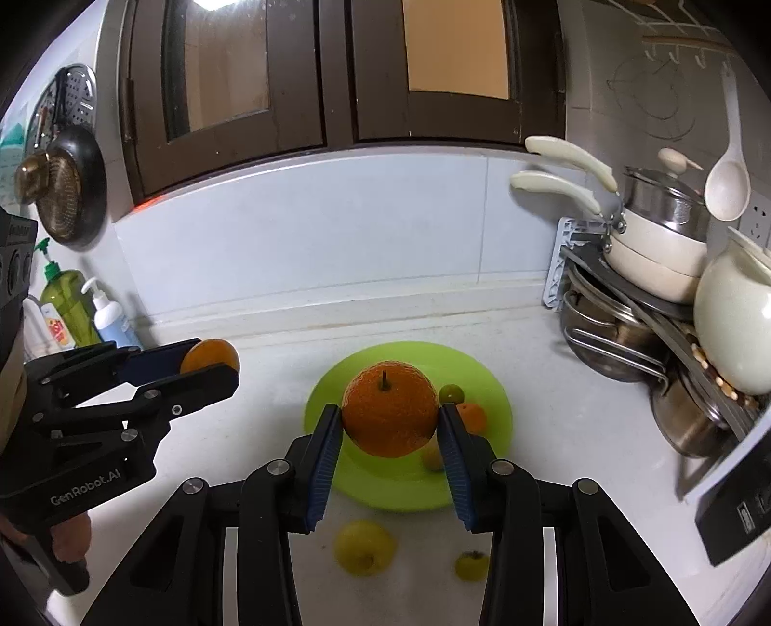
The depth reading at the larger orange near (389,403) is eleven centimetres.
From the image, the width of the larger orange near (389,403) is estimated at four centimetres.
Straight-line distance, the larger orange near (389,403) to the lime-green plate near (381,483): eighteen centimetres.
